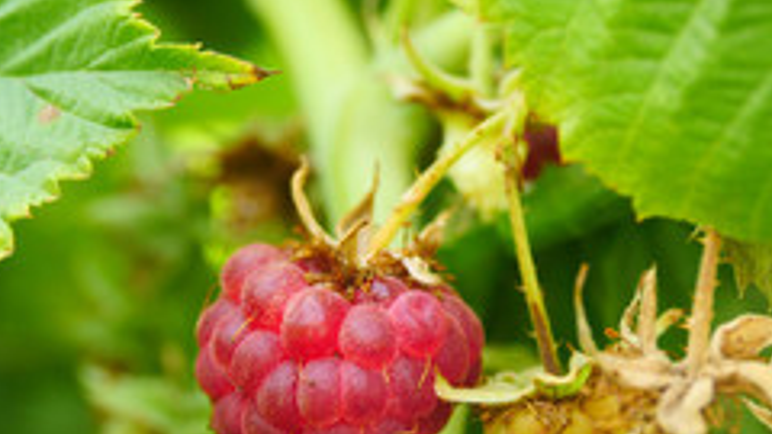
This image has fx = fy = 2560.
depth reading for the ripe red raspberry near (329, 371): 0.175 m
